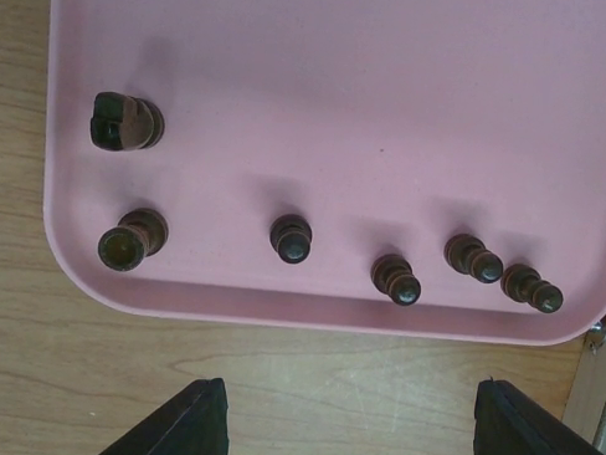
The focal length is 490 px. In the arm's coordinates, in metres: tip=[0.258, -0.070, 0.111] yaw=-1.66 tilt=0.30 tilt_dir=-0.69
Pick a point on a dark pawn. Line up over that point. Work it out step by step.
Dark pawn: at (394, 279)
Going straight down, the gripper lands at: (309, 278)
Error right in the picture ≈ 0.029 m
Error up in the picture ≈ 0.004 m
Picture right, in the arm's axes = (cos(yaw), sin(yaw)) = (cos(-1.66), sin(-1.66)) = (-0.089, -0.996)
Picture up, in the arm's axes = (-sin(yaw), cos(yaw)) = (0.996, -0.089)
Move = error right * picture right + error up * picture up = 0.029 * (-0.089, -0.996) + 0.004 * (0.996, -0.089) = (0.001, -0.029) m
New position = tip + move = (0.258, -0.070) + (0.001, -0.029) = (0.259, -0.099) m
Distance to move = sqrt(0.001^2 + (-0.029)^2) = 0.029 m
Already lined up (within 0.02 m)? 0.029 >= 0.02, so no
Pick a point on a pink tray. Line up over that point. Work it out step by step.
Pink tray: at (410, 90)
Going straight down, the gripper lands at: (309, 278)
Error right in the picture ≈ 0.039 m
Error up in the picture ≈ 0.071 m
Picture right, in the arm's axes = (cos(yaw), sin(yaw)) = (cos(-1.66), sin(-1.66)) = (-0.089, -0.996)
Picture up, in the arm's axes = (-sin(yaw), cos(yaw)) = (0.996, -0.089)
Move = error right * picture right + error up * picture up = 0.039 * (-0.089, -0.996) + 0.071 * (0.996, -0.089) = (0.067, -0.045) m
New position = tip + move = (0.258, -0.070) + (0.067, -0.045) = (0.325, -0.115) m
Distance to move = sqrt(0.067^2 + (-0.045)^2) = 0.081 m
Already lined up (within 0.02 m)? 0.081 >= 0.02, so no
